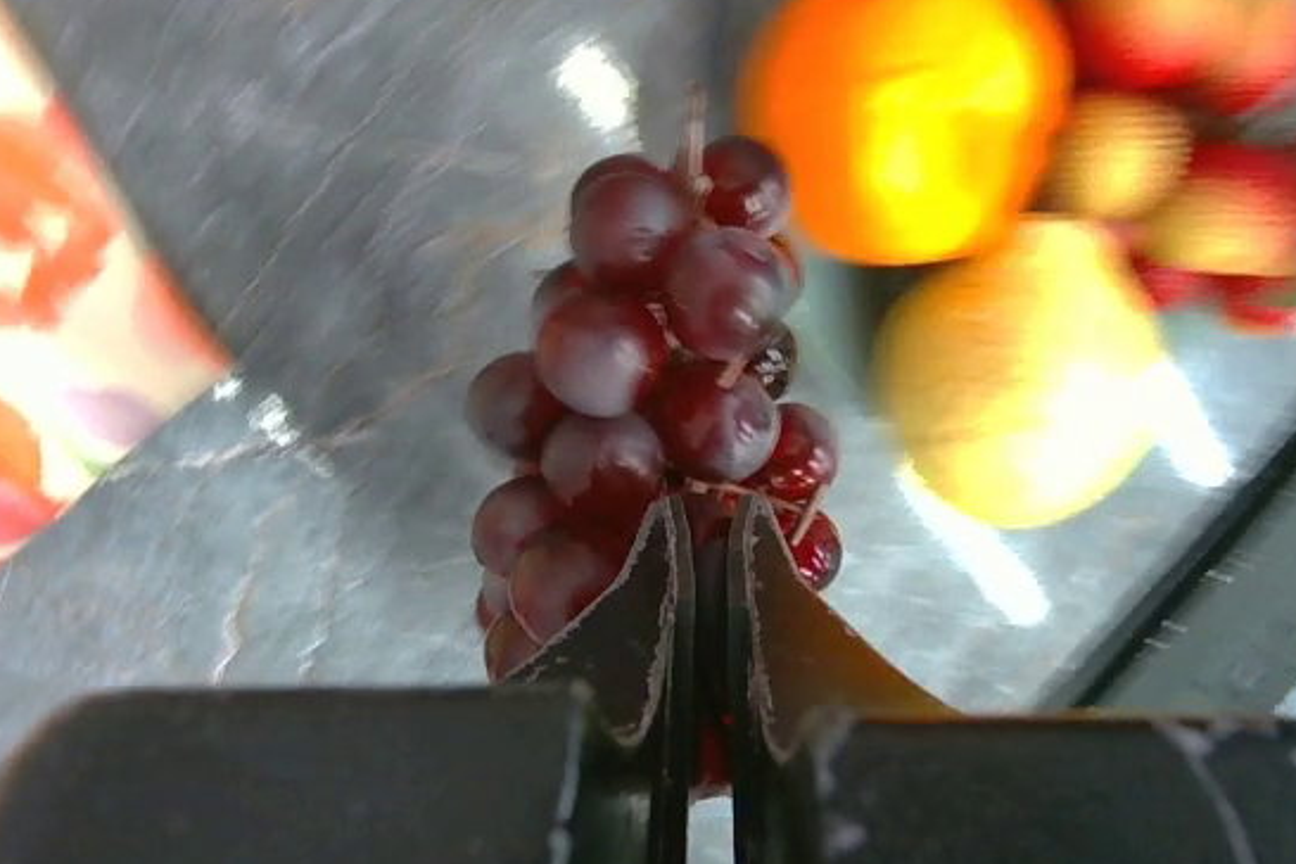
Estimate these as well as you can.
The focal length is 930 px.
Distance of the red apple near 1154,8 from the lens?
23.7 cm
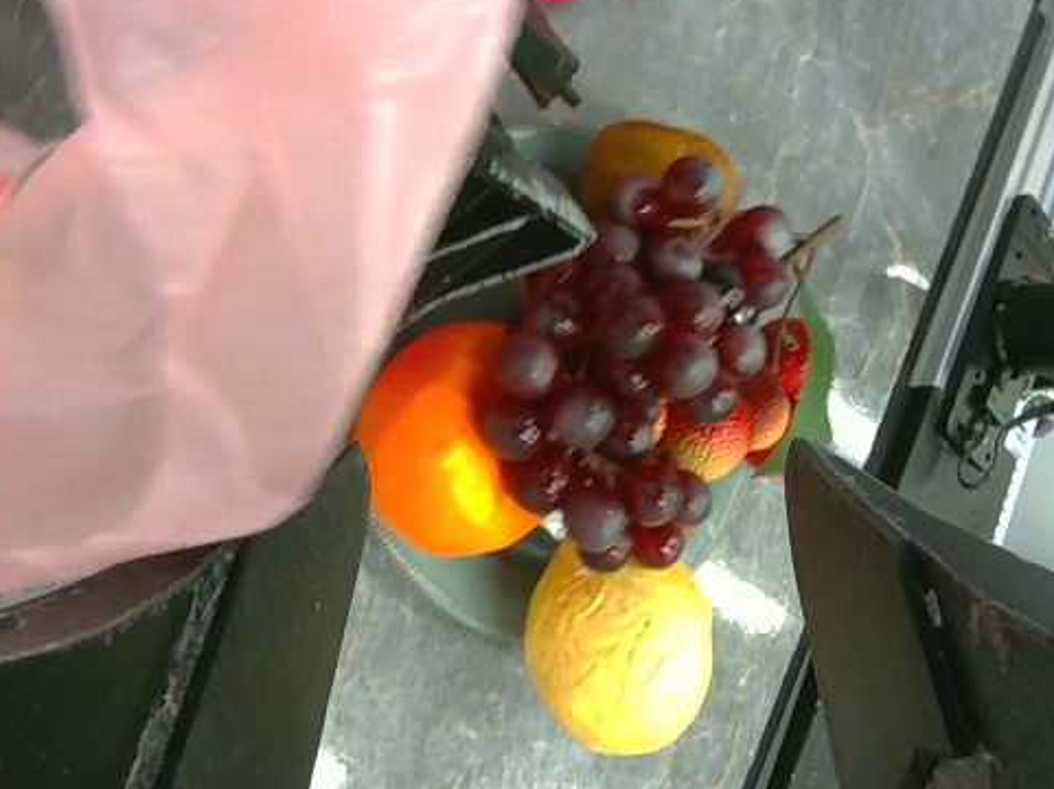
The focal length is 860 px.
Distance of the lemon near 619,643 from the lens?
30.1 cm
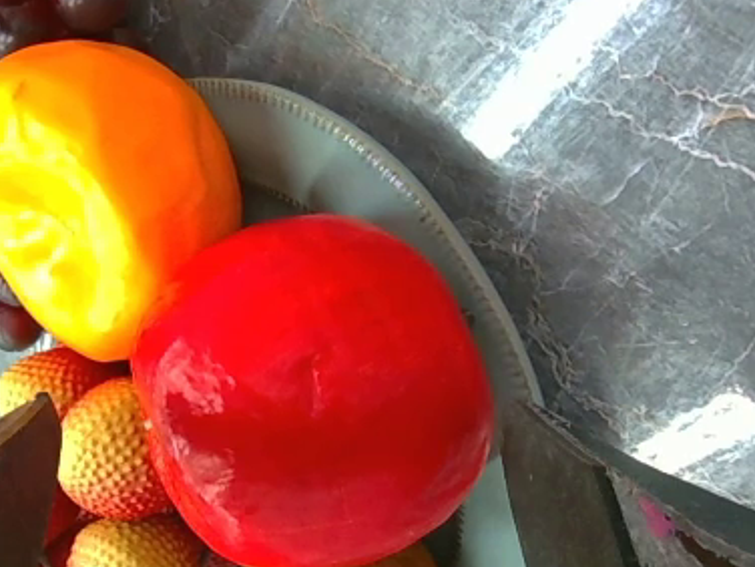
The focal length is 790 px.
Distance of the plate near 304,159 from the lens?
20.3 cm
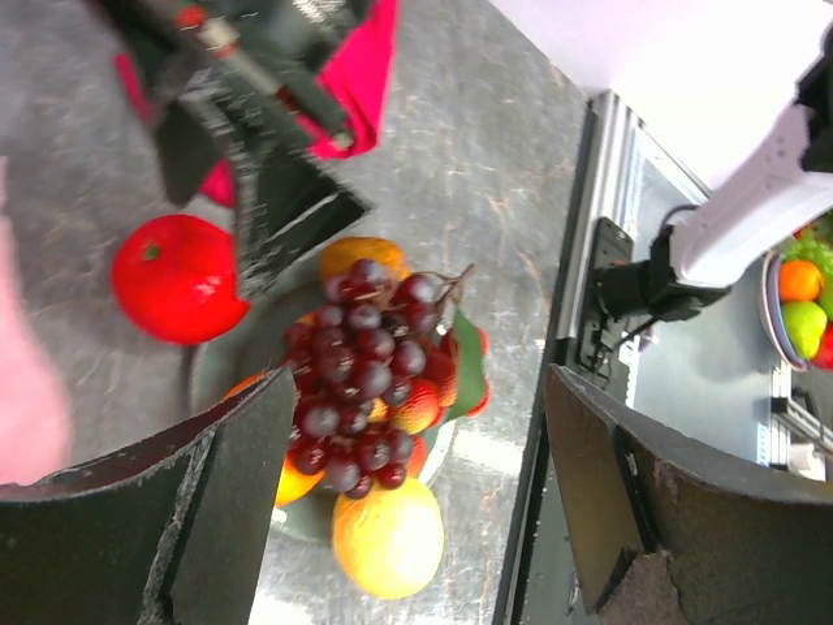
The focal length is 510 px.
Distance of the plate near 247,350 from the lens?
35.4 cm
